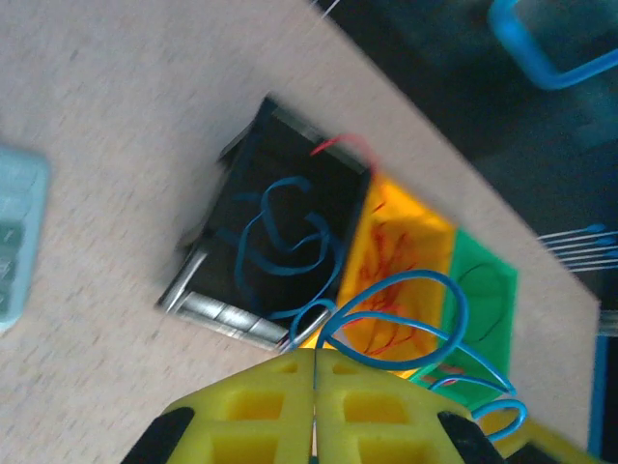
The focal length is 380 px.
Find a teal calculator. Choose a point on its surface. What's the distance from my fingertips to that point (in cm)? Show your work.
Where the fingertips would meet: at (314, 369), depth ≈ 9.3 cm
Teal calculator: at (24, 169), depth ≈ 25.7 cm
Ahead = object depth - fingertip depth = 25.7 - 9.3 = 16.4 cm
Right of the fingertips ≈ -19.8 cm
Down from the fingertips ≈ -7.7 cm
Total distance = √(ahead² + right² + down²) = √(16.4² + (-19.8)² + (-7.7)²) = 26.8 cm
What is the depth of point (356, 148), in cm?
44.7
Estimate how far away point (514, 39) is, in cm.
39.2
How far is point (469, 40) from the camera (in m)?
0.411
